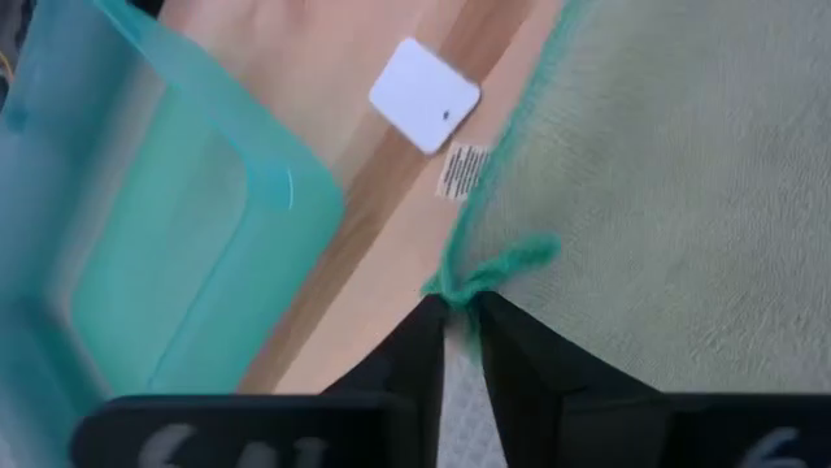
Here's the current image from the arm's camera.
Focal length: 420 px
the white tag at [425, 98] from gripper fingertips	11.5 cm.
